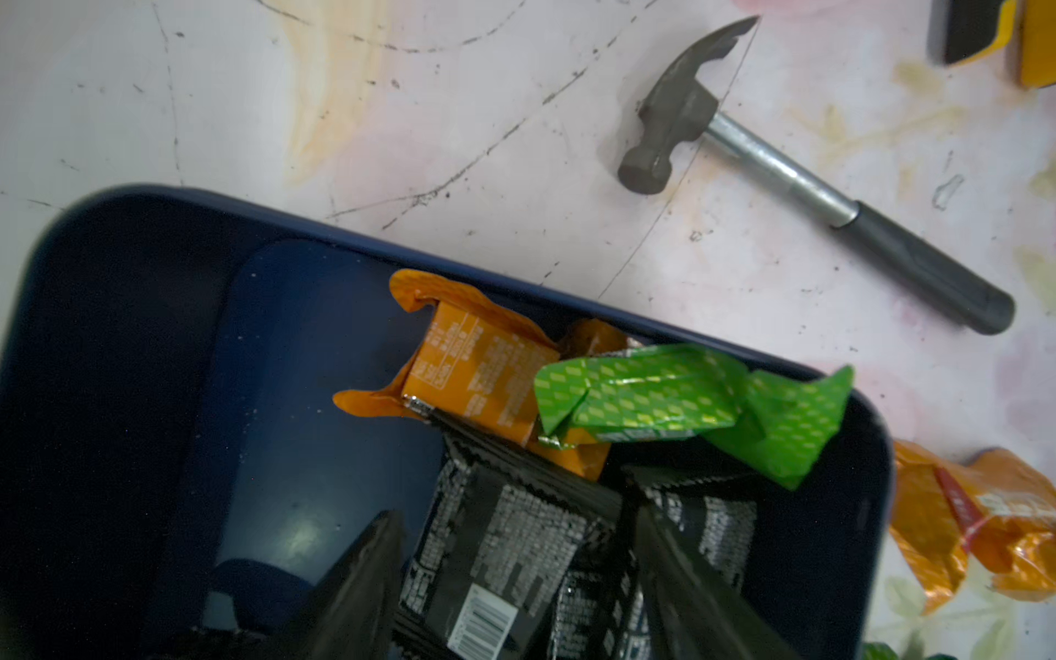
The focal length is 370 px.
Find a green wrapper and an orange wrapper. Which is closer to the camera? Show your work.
Green wrapper: at (680, 390), depth ≈ 9.6 cm
Orange wrapper: at (958, 526), depth ≈ 12.6 cm
Compare the depths: 9.6 < 12.6
Answer: green wrapper
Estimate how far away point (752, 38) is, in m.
0.146
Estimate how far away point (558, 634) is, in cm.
11.4
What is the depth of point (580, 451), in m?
0.121
